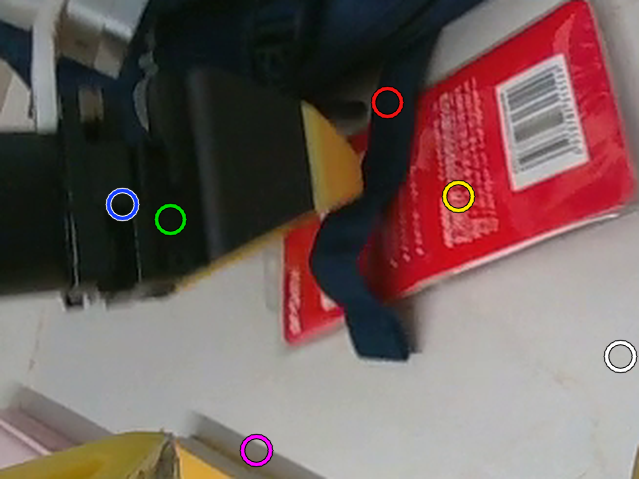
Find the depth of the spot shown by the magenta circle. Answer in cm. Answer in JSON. {"value_cm": 32.3}
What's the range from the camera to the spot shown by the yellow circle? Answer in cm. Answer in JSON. {"value_cm": 26.4}
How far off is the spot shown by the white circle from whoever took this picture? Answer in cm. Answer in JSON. {"value_cm": 21.6}
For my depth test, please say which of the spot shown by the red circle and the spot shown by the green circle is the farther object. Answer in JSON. {"value": "spot shown by the red circle"}
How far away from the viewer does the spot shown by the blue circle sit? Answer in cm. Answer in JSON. {"value_cm": 23.0}
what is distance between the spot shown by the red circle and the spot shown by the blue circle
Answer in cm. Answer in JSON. {"value_cm": 12.0}
